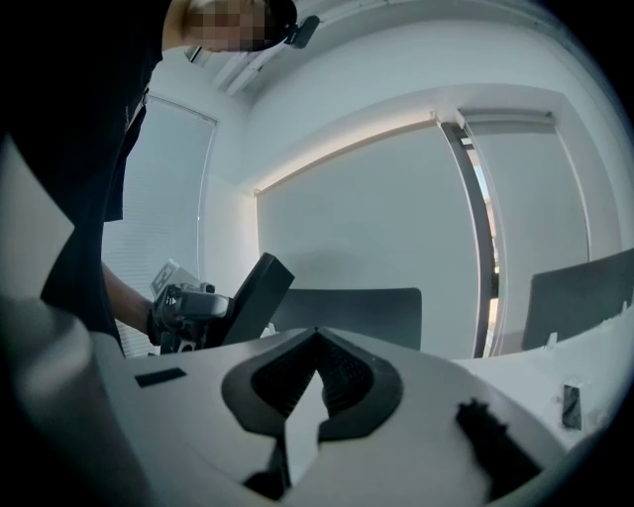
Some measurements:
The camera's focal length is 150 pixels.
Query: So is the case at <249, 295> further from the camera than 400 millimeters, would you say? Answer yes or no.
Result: no
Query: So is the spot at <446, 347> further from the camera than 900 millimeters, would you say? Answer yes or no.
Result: no
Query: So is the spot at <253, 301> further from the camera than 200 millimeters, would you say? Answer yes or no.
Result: no
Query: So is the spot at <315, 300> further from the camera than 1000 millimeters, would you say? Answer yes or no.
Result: no
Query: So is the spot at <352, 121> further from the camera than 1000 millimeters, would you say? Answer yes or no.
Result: no
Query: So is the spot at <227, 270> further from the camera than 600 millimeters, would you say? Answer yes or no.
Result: yes
